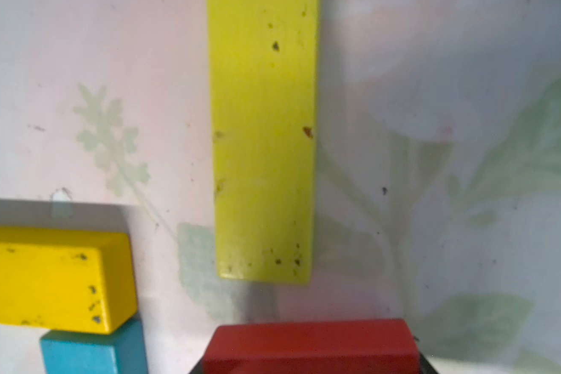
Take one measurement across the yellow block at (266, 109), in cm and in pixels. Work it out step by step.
Physical span ≈ 2.8 cm
Edges: (211, 109), (315, 109)
Span in pixels = 315 - 211 = 104 px
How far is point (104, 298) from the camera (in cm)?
9.4
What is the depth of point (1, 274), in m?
0.095
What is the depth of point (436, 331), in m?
0.100
